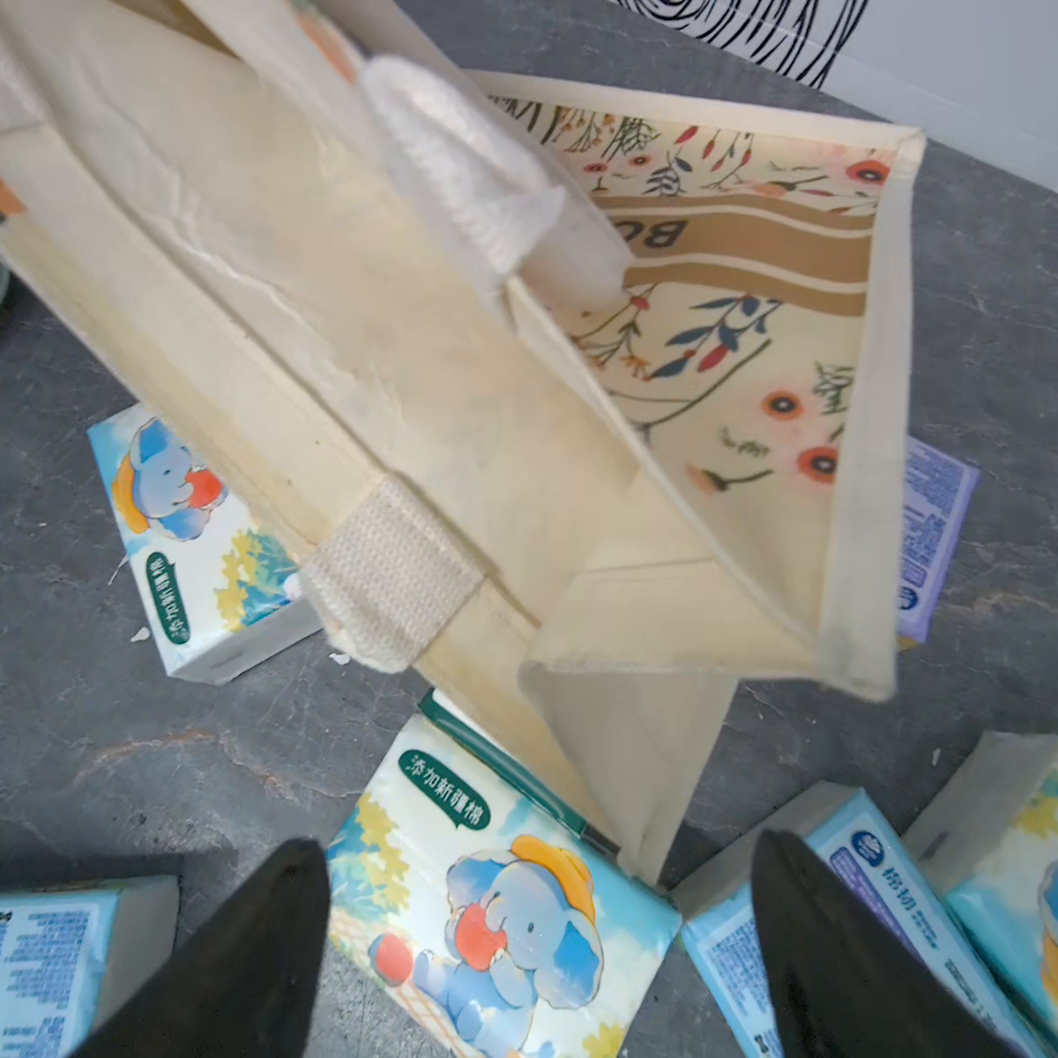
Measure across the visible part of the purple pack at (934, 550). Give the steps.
True size ≈ 9.1 cm
Edge pixels: (926, 639), (944, 452)
Apparent size = √((944 − 926)² + (639 − 452)²) = 188 px
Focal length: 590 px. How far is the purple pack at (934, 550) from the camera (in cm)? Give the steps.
Distance = focal length × true size ÷ apparent size = 590 × 9.1 ÷ 188 = 28.6 cm
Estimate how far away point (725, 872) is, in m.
0.266
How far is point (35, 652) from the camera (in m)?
0.338
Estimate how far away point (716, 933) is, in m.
0.238
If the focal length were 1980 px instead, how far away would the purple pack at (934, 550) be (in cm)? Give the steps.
Distance = focal length × true size ÷ apparent size = 1980 × 9.1 ÷ 188 = 95.8 cm
